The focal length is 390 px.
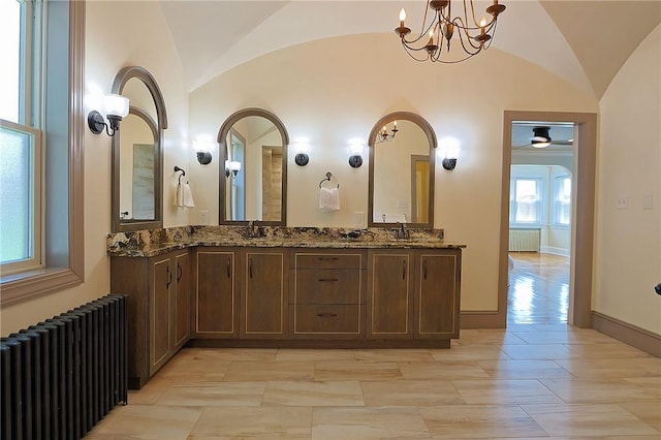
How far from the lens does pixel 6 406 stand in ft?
4.87

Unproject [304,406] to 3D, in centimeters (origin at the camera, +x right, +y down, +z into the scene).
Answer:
(-16, 114, 238)

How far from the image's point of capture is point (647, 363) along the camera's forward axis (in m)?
3.14

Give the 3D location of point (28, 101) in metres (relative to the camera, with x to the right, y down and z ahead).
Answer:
(-1.61, -0.63, 2.06)

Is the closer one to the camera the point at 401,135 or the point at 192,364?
the point at 192,364

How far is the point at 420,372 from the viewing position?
2.92m

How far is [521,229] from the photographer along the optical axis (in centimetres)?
1137

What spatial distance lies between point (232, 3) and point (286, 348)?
2.95m

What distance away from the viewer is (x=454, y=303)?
3.39m

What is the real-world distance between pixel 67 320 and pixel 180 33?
261 centimetres

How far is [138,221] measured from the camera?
9.72 feet

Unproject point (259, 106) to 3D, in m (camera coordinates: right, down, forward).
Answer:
(-0.71, -1.13, 3.88)

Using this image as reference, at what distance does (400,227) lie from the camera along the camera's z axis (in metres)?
3.89

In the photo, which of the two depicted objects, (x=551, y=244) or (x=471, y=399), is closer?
(x=471, y=399)

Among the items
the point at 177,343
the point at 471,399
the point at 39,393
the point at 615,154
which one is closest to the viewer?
the point at 39,393

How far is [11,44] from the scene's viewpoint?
196 cm

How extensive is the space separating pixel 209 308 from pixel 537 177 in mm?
11052

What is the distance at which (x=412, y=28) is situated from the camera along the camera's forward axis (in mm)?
3818

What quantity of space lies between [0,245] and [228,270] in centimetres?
166

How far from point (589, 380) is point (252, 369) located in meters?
2.46

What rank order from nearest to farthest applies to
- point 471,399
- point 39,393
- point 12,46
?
point 39,393 < point 12,46 < point 471,399

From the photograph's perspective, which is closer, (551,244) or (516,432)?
(516,432)

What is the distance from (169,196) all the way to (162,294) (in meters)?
1.07
